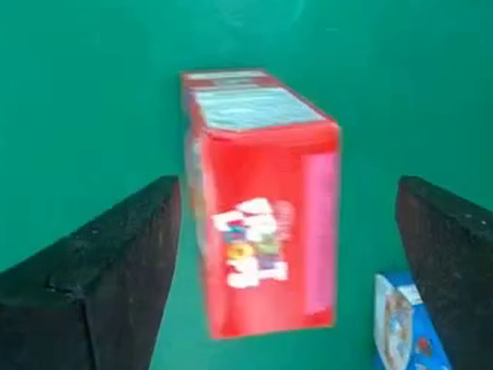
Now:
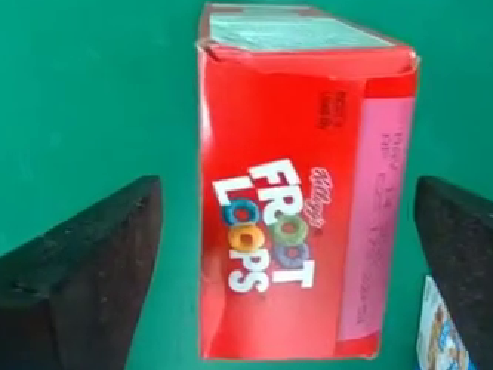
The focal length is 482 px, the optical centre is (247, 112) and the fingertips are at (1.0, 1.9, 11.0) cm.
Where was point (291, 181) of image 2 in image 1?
[266, 211]
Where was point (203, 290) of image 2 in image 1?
[209, 289]
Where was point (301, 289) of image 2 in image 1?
[278, 282]
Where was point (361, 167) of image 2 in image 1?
[310, 199]
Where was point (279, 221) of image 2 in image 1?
[261, 238]
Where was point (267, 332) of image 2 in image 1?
[257, 314]
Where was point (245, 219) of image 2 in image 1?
[237, 238]
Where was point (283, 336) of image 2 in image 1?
[268, 316]
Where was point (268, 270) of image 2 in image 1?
[256, 271]
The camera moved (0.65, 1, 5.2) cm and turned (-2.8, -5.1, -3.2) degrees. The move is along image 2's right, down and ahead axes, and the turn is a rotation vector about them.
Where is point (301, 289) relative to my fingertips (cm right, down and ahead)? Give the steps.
In image 1: (278, 282)
Lens distortion: small
With the camera's turn undone = (278, 282) rotated by (2.8, 5.1, 3.2) degrees = (312, 260)
Shift in y = 260 - 289 = -29 px
Pixels from centre = 260 - 112 = 148 px
Depth = (focal length × move down - pixels from centre × move ahead) / shift = (482 × 1 - 148 × 5.2) / (-29) = (482 - 769.6) / (-29) = -287.6 / (-29) = 9.9 cm
Right of the camera = (x - centre x) × depth / focal length = (301 - 247) × 9.9 / 482 = 1.1 cm
Down from the camera = (y - centre y) × depth / focal length = (289 - 112) × 9.9 / 482 = 3.6 cm
From the fingertips = (right, down, depth) - fingertips = (1.1, 3.6, 9.9) - (1.0, 1.9, 11.0) = (0.1, 1.7, -1.1) cm
Between the fingers? maybe
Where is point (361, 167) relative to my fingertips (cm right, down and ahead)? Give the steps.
In image 1: (310, 199)
Lens distortion: small
With the camera's turn undone = (310, 199) rotated by (2.8, 5.1, 3.2) degrees = (349, 181)
Shift in y = 181 - 167 = 14 px
Pixels from centre = 181 - 112 = 69 px
Depth = (focal length × move down - pixels from centre × move ahead) / shift = (482 × 1 - 69 × 5.2) / 14 = (482 - 358.8) / 14 = 123.2 / 14 = 8.8 cm
Right of the camera = (x - centre x) × depth / focal length = (361 - 247) × 8.8 / 482 = 2.1 cm
Down from the camera = (y - centre y) × depth / focal length = (167 - 112) × 8.8 / 482 = 1.0 cm
From the fingertips = (right, down, depth) - fingertips = (2.1, 1.0, 8.8) - (1.0, 1.9, 11.0) = (1.1, -0.9, -2.2) cm
Between the fingers? maybe
